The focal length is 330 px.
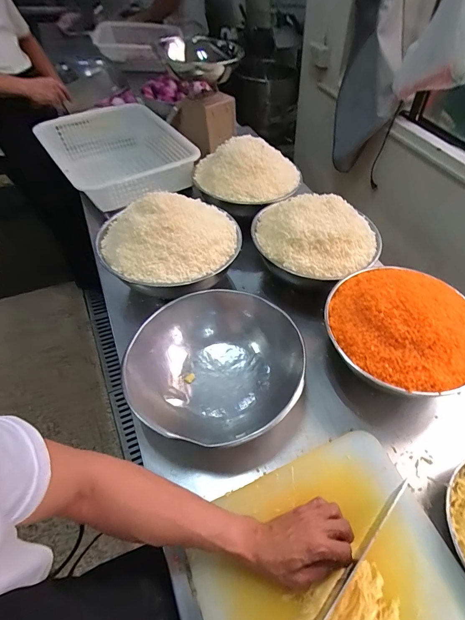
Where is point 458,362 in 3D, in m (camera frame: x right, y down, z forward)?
(0.386, 0.090, 0.492)

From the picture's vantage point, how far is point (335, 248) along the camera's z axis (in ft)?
2.30

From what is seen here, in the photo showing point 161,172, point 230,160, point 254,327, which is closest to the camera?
point 254,327

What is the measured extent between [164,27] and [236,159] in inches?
80.03

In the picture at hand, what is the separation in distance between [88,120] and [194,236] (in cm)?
82.2

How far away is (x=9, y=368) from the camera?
6.298ft

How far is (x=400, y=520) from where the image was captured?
0.46 m

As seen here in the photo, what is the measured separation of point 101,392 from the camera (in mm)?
1746

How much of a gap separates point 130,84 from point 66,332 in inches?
57.62

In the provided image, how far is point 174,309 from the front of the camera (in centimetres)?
68.9

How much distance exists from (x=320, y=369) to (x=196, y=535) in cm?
39.7

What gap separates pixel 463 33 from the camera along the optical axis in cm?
107.3

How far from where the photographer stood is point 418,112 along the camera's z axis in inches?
54.28

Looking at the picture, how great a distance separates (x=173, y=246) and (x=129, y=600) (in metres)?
0.58

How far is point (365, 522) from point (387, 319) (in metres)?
0.32

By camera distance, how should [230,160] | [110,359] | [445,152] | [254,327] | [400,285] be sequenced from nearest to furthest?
[400,285], [254,327], [230,160], [445,152], [110,359]

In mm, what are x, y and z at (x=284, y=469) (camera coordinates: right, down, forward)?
(88, 264, 507)

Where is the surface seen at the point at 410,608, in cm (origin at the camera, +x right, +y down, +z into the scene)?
(24.4, 41.0, 38.1)

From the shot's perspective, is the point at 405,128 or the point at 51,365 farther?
the point at 51,365

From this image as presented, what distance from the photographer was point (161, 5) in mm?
2194

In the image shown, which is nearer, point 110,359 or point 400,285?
point 400,285

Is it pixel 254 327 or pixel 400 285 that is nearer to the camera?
pixel 400 285

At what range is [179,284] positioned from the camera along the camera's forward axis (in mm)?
702
